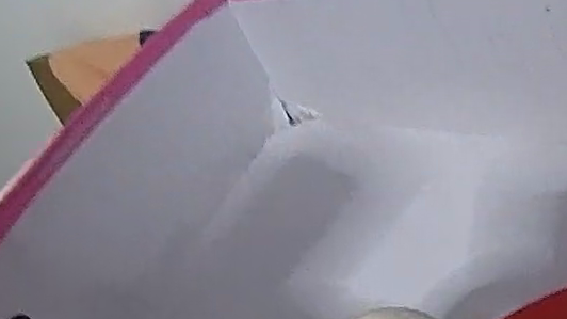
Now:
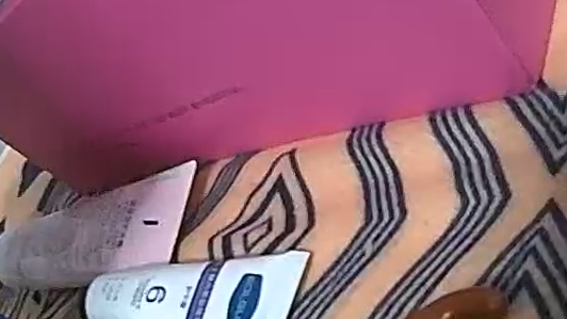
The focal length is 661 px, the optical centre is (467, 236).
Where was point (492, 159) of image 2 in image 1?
out of view
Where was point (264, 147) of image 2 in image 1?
out of view
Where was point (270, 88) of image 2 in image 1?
out of view
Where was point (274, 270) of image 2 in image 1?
out of view
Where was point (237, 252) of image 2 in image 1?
out of view
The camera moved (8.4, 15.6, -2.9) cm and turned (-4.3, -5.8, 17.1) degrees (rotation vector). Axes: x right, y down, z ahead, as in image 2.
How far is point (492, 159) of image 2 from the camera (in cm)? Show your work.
Match in image 1: out of view, so can't triangulate
Depth: about 17.0 cm
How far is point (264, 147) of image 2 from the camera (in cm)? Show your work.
Match in image 1: out of view, so can't triangulate
Depth: about 23.5 cm
